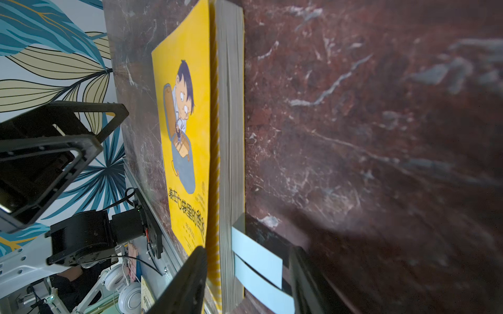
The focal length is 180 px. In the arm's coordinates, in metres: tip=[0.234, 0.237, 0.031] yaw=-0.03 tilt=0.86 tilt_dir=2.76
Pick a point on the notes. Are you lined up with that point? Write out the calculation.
Notes: pixel (257, 256)
Where the gripper would land if it went straight down: (279, 233)
Error right in the picture: about -0.010 m
Error up in the picture: about -0.015 m
Picture right, in the arm's axes = (cos(yaw), sin(yaw)) = (cos(-0.03), sin(-0.03)) = (1.000, -0.030)
Picture up, in the arm's axes = (-sin(yaw), cos(yaw)) = (0.030, 1.000)
Move = error right * picture right + error up * picture up = -0.010 * (1.000, -0.030) + (-0.015) * (0.030, 1.000) = (-0.010, -0.015) m
Target = tip + move = (0.234, 0.237) + (-0.010, -0.015) = (0.224, 0.222) m
Distance to move = sqrt((-0.010)^2 + (-0.015)^2) = 0.018 m
Lined up (within 0.02 m)? 0.018 < 0.02, so yes
